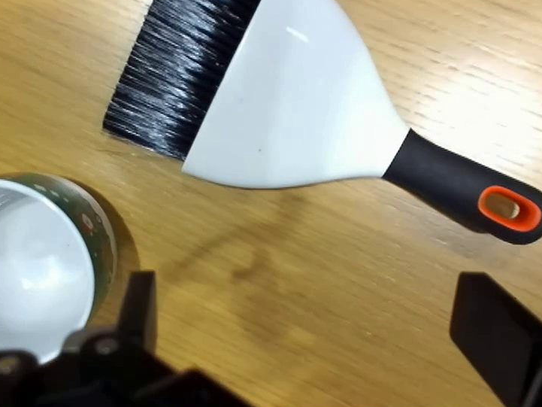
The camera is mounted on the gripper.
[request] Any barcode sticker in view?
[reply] no
[request] Less than 20 centimetres between the lens and the spot at pixel <299, 249>?
[reply] no
